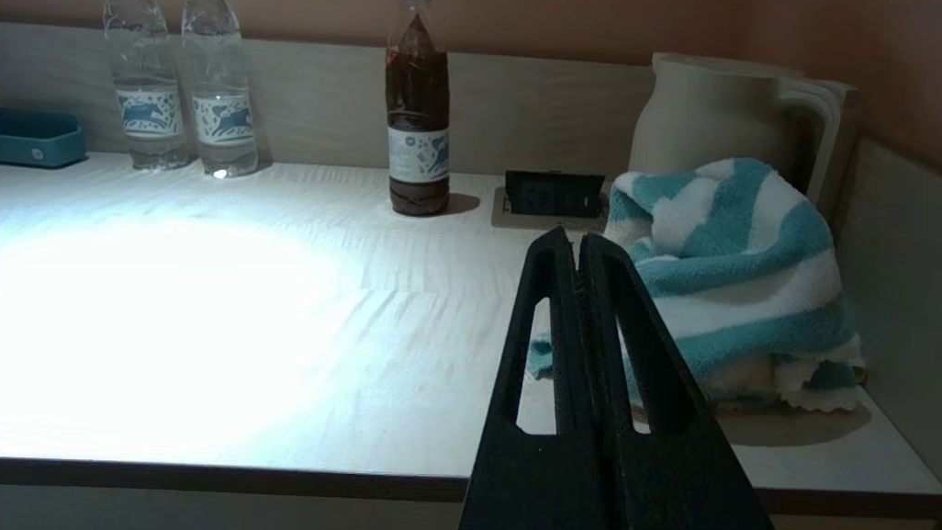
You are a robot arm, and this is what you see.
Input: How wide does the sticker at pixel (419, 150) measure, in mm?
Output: roughly 60 millimetres
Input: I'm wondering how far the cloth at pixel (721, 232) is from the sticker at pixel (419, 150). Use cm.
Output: I get 34.2 centimetres.
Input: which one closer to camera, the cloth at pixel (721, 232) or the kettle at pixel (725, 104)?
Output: The cloth is the nearer one.
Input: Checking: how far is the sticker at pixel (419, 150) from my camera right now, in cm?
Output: It's about 60.1 centimetres away.
